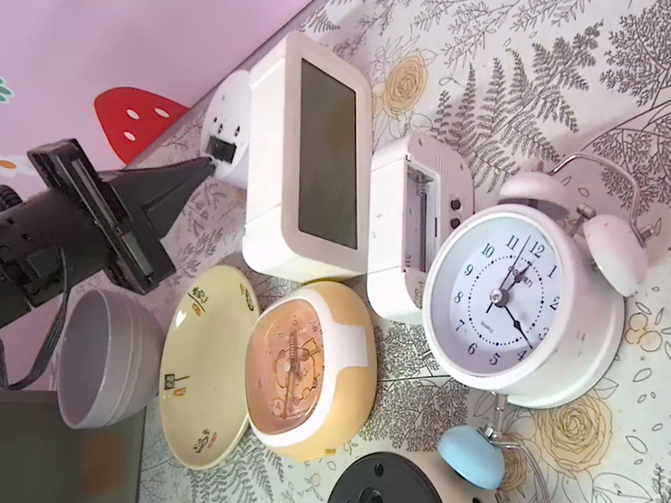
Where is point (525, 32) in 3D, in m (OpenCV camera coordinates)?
(0.109, -0.115, 0.300)

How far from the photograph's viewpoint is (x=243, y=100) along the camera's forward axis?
16.19 inches

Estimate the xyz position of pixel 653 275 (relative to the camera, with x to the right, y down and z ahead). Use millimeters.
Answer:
(140, 9, 211)

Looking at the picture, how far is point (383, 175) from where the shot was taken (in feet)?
0.921

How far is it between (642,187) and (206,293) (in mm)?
369

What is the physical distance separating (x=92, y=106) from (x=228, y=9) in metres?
0.226

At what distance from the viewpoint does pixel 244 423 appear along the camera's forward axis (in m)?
0.394

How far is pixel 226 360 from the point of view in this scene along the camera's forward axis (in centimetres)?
46.0

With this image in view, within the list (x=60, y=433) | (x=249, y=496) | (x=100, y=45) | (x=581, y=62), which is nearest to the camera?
(x=581, y=62)

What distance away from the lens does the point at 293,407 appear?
33.9cm

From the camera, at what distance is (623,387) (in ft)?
0.686

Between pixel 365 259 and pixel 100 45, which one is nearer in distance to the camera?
pixel 365 259

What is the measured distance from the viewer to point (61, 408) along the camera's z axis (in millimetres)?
532

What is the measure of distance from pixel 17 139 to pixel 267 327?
525mm

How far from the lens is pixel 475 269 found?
0.237 metres

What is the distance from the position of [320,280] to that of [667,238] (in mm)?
213

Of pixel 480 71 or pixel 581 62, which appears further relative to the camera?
pixel 480 71

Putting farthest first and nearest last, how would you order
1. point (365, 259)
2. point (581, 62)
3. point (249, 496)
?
1. point (249, 496)
2. point (365, 259)
3. point (581, 62)

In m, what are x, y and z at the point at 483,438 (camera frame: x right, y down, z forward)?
(0.068, 0.080, 0.229)

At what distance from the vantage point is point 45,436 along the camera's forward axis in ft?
1.712

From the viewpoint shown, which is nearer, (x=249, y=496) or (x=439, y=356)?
(x=439, y=356)

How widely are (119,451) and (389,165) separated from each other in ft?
1.360

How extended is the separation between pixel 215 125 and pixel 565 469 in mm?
323
